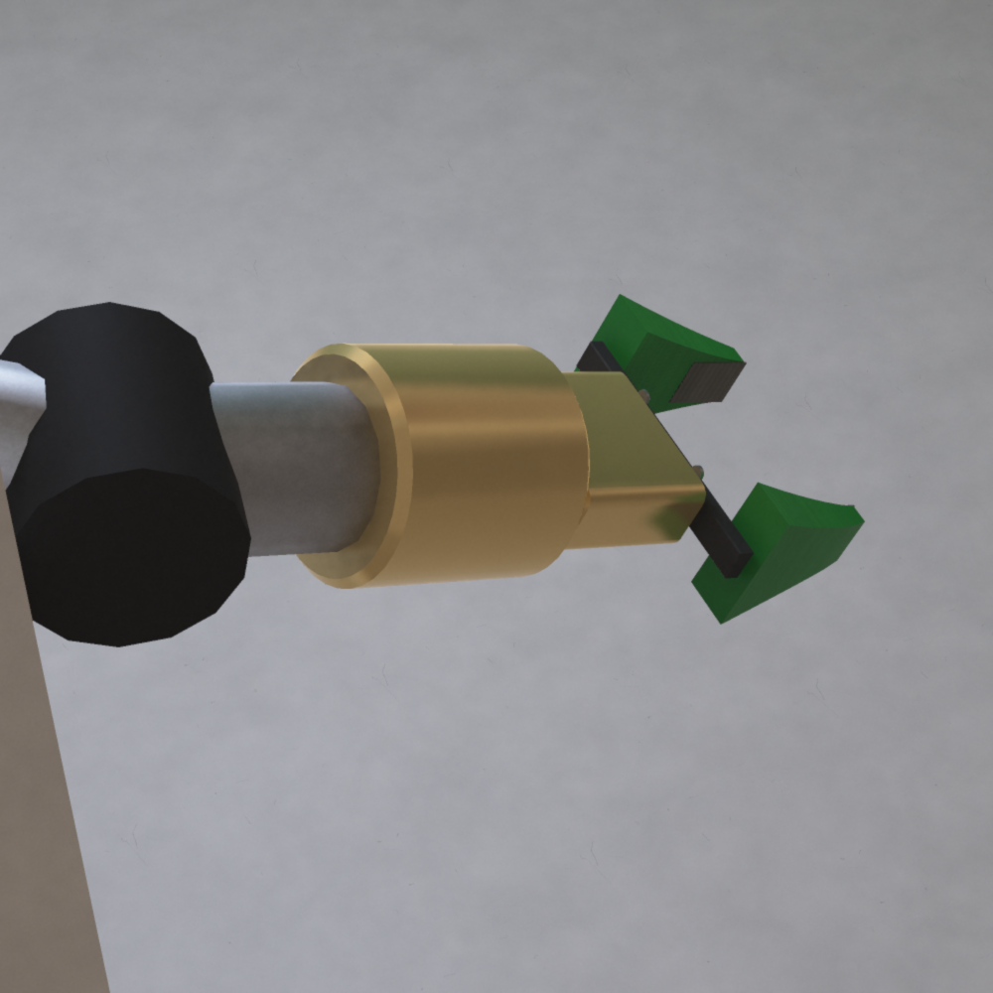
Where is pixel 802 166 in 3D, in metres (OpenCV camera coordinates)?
(0.274, -0.296, 2.259)

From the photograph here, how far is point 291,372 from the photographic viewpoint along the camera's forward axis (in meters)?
2.06

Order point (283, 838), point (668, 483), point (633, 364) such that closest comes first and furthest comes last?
point (668, 483)
point (633, 364)
point (283, 838)

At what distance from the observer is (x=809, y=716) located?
1.78 metres

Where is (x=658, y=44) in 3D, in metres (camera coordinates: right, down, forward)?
(0.155, -0.431, 2.406)

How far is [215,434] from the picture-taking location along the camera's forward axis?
660mm

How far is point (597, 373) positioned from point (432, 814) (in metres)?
0.97

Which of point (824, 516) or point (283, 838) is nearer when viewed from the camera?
point (824, 516)

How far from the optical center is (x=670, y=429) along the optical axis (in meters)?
2.00

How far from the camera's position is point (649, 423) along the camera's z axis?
2.557 feet

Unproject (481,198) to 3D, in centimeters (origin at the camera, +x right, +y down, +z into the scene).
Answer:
(-1.4, -26.4, 223.3)

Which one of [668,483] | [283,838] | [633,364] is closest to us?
[668,483]

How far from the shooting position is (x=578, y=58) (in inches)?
94.14

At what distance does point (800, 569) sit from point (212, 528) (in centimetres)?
22.0

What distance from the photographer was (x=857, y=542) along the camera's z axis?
1908 mm

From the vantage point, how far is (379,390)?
27.36 inches

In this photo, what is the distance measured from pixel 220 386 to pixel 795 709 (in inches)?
45.49

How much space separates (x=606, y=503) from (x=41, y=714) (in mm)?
184

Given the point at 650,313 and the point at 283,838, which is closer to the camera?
the point at 650,313

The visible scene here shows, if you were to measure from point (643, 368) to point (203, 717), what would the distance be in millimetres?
1030

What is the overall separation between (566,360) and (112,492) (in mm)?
1451

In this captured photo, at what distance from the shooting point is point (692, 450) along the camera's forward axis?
6.518 feet
